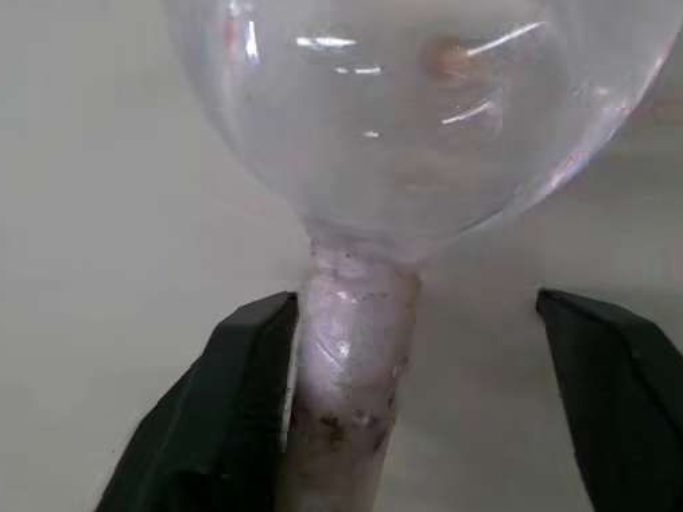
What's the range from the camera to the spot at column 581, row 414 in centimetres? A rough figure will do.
8 cm
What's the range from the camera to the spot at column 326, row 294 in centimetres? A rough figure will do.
9 cm
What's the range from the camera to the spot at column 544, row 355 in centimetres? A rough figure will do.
9 cm
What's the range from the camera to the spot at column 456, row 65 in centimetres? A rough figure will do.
10 cm
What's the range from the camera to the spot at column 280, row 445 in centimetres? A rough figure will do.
8 cm
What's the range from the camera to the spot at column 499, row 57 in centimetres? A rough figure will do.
9 cm
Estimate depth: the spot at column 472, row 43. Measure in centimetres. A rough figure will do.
10 cm
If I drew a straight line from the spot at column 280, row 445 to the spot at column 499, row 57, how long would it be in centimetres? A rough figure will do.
8 cm
